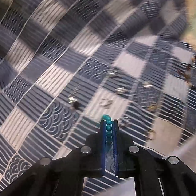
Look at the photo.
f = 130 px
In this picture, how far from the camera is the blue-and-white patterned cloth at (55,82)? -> The range from the camera to the blue-and-white patterned cloth at (55,82) is 12 in.
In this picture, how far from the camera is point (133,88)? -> The range from the camera to point (133,88) is 12 in.
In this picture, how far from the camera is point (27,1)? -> The range from the camera to point (27,1) is 9 in.
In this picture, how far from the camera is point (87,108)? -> The range from the camera to point (87,108) is 11 in.
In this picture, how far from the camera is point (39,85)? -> The range from the camera to point (39,85) is 12 in.
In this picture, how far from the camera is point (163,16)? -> The range from the camera to point (163,16) is 14 in.
